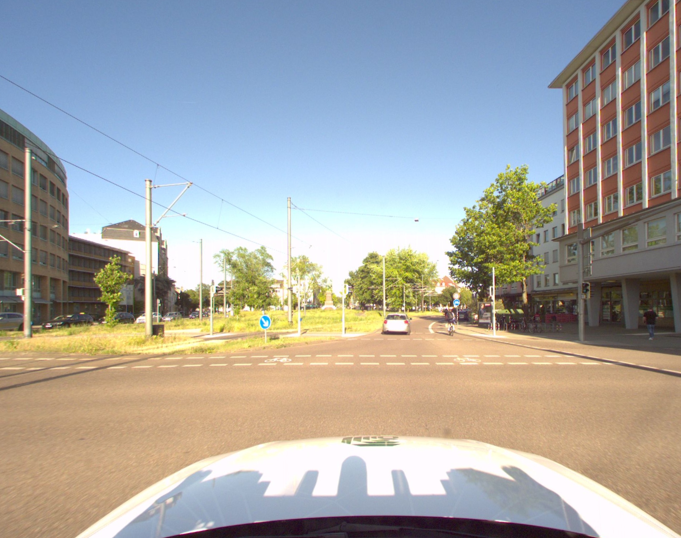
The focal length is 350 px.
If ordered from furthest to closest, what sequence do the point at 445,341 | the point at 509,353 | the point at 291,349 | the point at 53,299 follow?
the point at 53,299 → the point at 445,341 → the point at 291,349 → the point at 509,353

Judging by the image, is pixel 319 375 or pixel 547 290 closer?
pixel 319 375

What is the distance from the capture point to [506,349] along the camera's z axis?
43.1 feet

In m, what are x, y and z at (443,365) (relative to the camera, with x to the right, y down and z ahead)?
(2.78, 2.56, 8.97)

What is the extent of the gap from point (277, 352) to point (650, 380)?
10.6 metres

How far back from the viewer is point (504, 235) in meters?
29.0

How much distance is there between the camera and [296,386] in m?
6.73

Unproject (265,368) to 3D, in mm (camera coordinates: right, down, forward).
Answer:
(-1875, 2515, 8789)

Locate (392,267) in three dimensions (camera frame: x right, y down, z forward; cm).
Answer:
(1195, -37, 7836)

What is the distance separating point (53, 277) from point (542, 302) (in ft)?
226

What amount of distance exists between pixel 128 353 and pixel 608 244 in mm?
31632

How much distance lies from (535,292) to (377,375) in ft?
148

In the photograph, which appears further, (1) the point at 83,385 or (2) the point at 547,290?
(2) the point at 547,290

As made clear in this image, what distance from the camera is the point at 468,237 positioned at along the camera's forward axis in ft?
128

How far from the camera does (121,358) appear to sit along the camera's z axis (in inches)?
464

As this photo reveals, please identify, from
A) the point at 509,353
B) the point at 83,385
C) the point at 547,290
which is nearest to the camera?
the point at 83,385

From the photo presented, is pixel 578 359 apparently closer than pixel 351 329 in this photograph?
Yes

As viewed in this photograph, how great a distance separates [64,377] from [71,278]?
80.2m

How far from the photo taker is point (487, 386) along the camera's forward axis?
641 cm

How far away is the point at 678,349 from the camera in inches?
536

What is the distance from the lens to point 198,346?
14.8 meters

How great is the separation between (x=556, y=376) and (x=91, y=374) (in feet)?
36.0

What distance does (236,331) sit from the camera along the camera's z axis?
2447 cm
